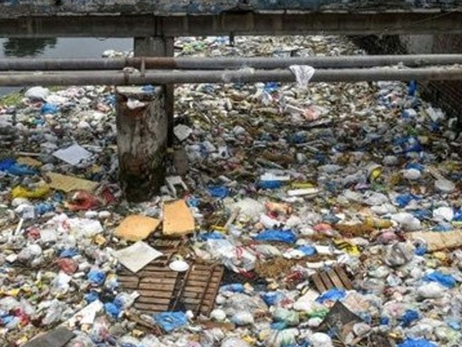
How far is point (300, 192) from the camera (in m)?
7.035
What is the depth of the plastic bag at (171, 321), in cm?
502.7
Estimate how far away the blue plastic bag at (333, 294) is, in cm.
527.7
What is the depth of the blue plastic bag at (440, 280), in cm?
545.7
